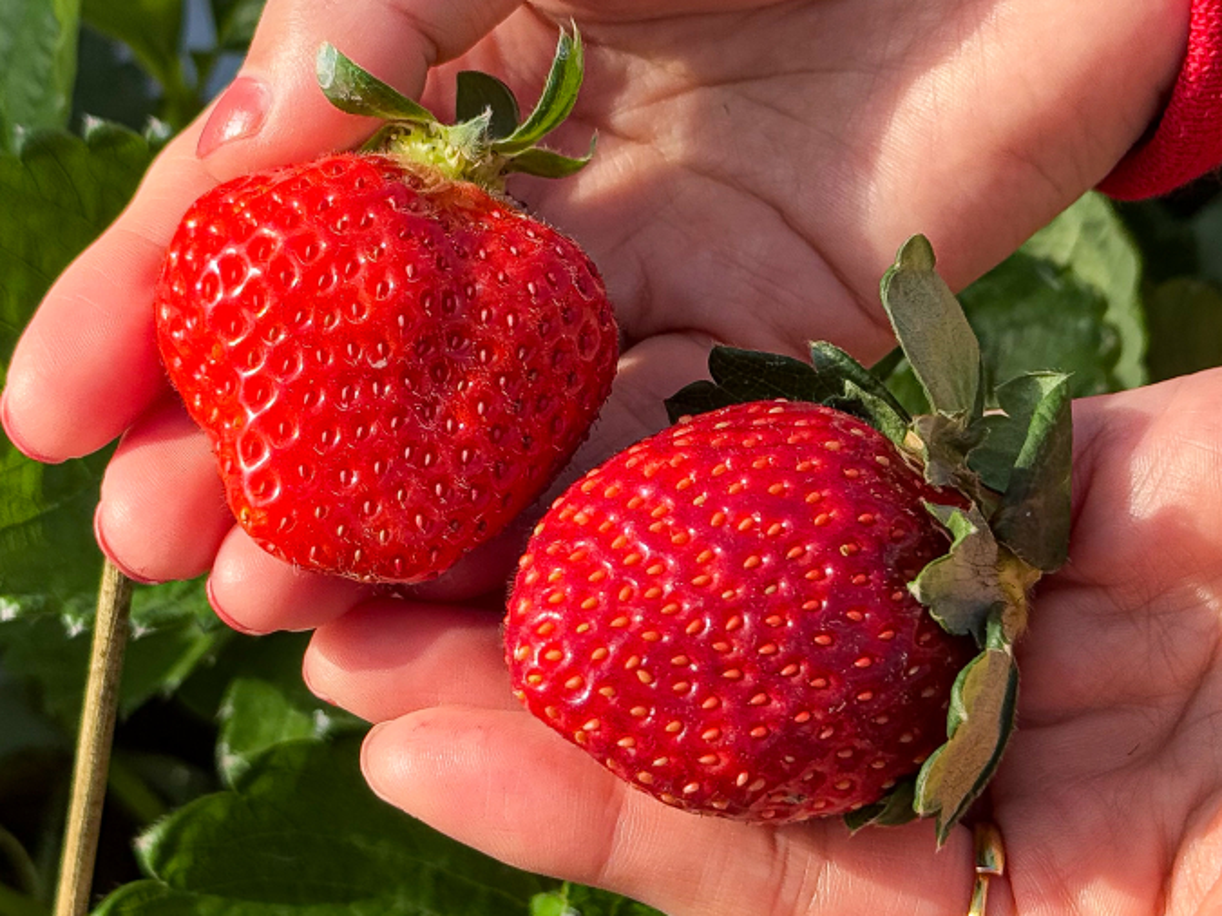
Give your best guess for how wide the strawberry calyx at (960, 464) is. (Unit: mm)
~59mm

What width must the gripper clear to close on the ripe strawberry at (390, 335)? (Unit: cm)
~5.3cm

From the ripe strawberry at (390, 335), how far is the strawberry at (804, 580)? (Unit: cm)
~5.5cm

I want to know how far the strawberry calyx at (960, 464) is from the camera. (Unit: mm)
~229mm

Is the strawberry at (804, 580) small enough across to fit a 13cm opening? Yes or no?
yes

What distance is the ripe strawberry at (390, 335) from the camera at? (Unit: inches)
~9.3in

